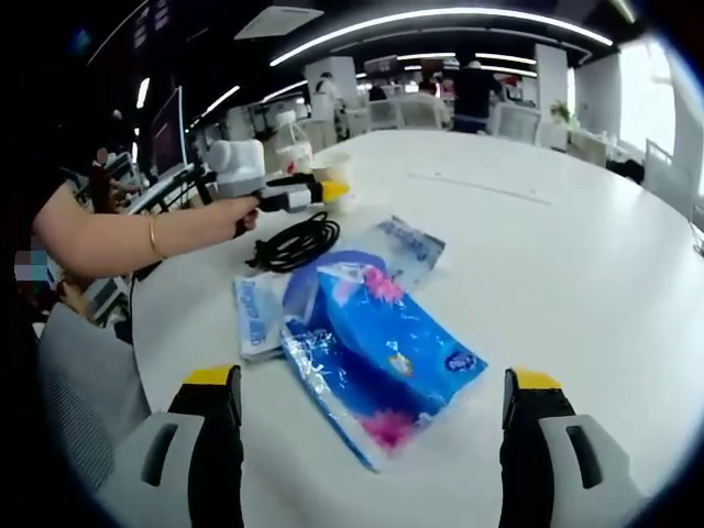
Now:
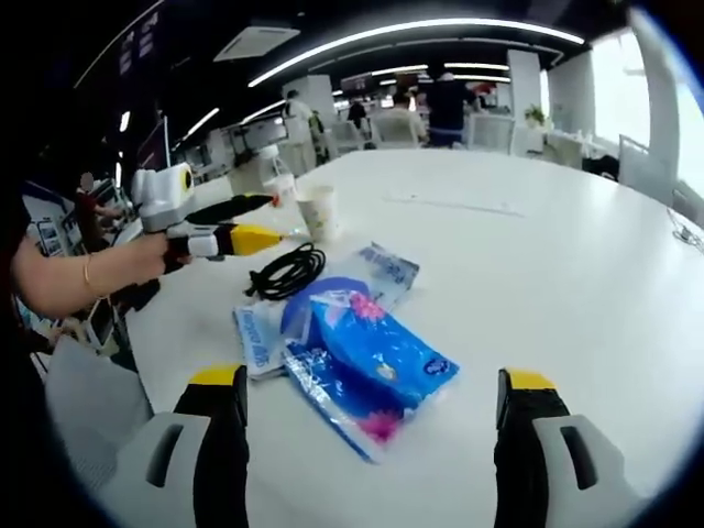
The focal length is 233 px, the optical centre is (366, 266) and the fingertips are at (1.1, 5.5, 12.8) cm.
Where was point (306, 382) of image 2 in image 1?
[304, 367]
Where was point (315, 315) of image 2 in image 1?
[322, 290]
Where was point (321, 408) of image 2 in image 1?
[319, 400]
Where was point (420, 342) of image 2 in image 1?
[443, 331]
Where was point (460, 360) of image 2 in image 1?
[486, 355]
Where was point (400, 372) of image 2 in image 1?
[417, 365]
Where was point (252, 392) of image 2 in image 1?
[245, 378]
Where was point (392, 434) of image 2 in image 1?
[401, 440]
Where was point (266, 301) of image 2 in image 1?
[270, 273]
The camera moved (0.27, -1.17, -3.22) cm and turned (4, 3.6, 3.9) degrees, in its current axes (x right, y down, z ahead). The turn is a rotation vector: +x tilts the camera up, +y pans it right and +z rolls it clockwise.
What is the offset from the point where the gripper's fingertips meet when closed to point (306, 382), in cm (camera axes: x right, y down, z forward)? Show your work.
Same point in image 1: (304, 367)
Lens distortion: too large to triangulate
Estimated depth ≈ 18.2 cm
Right of the camera ≈ -5.3 cm
Down from the camera ≈ 10.2 cm
From the fingertips = (right, down, depth) - fingertips = (-5.3, 10.2, 18.2) - (1.1, 5.5, 12.8) = (-6.4, 4.7, 5.4) cm
Is that point where the fingertips would close? no
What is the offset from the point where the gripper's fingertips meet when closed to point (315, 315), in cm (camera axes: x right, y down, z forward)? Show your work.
Same point in image 1: (322, 290)
Lens distortion: small
Corrected for the turn = (322, 290) rotated by (-4, -3.6, -3.9) degrees = (308, 311)
Shift in x = 308 - 315 = -7 px, too small to triangulate
Estimated depth ≈ 19.6 cm
Right of the camera ≈ -4.5 cm
Down from the camera ≈ 4.2 cm
From the fingertips = (right, down, depth) - fingertips = (-4.5, 4.2, 19.6) - (1.1, 5.5, 12.8) = (-5.6, -1.3, 6.8) cm
Is that point where the fingertips would close? no
